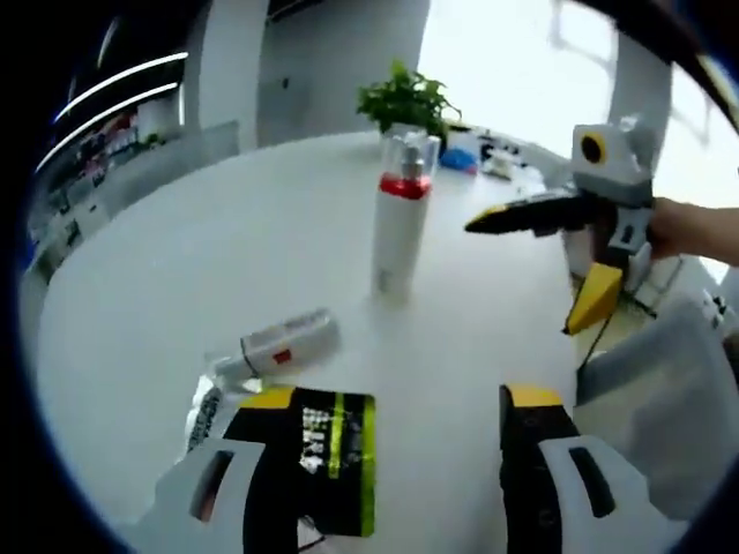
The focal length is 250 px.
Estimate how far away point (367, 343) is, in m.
0.222
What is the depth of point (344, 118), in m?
2.077
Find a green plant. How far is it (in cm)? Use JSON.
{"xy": [409, 98], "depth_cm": 67.2}
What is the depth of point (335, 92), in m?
1.904
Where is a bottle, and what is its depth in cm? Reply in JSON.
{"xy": [404, 191], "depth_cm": 18.2}
